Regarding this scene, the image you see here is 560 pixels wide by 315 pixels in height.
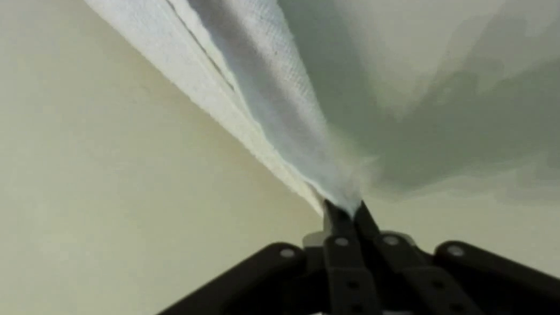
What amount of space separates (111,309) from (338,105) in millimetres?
233

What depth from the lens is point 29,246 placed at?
31.0 cm

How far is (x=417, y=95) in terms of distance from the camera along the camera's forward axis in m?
0.221

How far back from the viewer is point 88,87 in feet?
0.871

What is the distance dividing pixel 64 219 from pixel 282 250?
0.795 ft

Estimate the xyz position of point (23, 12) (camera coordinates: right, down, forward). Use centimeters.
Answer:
(-18.0, -10.1, 27.7)

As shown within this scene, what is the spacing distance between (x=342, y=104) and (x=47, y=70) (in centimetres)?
20.6

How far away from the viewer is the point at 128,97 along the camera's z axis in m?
0.258

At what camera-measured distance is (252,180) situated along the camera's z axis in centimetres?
24.7

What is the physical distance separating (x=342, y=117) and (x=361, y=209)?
0.095 metres

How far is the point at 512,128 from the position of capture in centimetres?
21.2

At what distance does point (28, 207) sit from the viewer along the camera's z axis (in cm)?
30.1

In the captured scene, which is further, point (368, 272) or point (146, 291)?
point (146, 291)

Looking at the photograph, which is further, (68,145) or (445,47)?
(68,145)

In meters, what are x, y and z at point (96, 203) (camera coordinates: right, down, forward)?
(-0.133, 0.033, 0.284)

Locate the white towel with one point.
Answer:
(274,68)

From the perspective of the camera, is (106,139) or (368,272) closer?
(368,272)

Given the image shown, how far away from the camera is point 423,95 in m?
0.220
